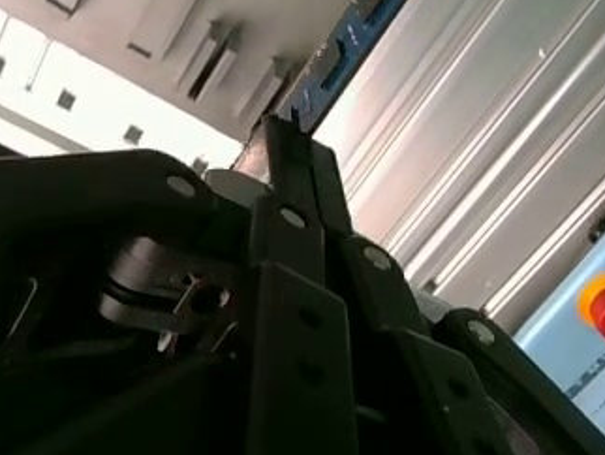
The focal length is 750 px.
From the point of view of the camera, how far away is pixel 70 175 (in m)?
0.10

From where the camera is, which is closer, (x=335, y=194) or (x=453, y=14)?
(x=335, y=194)

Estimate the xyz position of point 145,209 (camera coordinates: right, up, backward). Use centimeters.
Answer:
(-2.3, 0.3, -10.5)

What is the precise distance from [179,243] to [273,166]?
0.128 ft

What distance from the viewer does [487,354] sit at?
12.3 cm

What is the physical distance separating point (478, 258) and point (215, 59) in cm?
19.8

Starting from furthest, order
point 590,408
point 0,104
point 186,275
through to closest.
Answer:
point 590,408 > point 0,104 > point 186,275

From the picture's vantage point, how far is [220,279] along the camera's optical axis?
0.12 metres

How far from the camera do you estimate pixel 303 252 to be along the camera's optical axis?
0.12 metres

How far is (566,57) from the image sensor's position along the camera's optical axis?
385 millimetres

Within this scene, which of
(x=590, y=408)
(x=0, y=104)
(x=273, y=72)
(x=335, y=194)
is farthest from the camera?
(x=590, y=408)

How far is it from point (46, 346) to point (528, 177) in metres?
0.36

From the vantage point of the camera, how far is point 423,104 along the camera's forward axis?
0.39 metres

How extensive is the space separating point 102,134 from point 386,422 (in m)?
0.33

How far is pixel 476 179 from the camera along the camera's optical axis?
16.50 inches

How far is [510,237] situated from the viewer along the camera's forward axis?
44.0 cm

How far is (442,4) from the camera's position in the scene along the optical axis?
0.37 metres

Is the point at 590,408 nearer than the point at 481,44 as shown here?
No

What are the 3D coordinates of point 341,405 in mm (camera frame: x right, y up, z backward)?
(4, -20, -86)

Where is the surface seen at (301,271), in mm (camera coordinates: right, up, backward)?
(0, -7, -112)

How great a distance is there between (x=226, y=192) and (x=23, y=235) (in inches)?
1.96

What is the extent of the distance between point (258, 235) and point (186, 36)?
27.0cm

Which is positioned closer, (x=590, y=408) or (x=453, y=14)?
(x=453, y=14)
